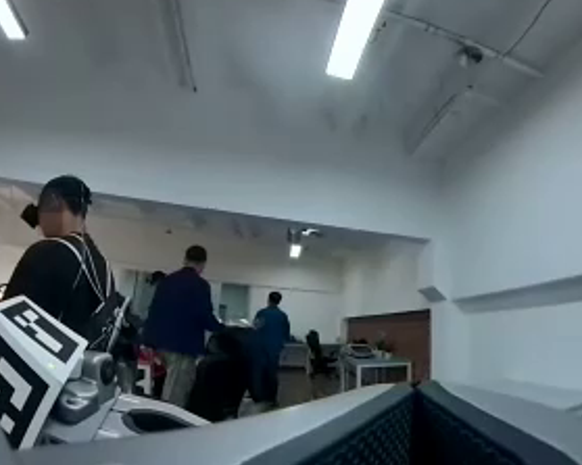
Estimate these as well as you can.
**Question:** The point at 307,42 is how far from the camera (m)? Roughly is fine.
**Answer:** 2.5 m

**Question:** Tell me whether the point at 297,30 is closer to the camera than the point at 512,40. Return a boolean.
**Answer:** False

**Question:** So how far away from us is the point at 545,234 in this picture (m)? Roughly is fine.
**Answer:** 1.6 m

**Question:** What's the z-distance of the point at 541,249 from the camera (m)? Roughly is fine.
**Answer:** 1.6 m

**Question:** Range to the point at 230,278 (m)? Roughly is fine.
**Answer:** 6.3 m

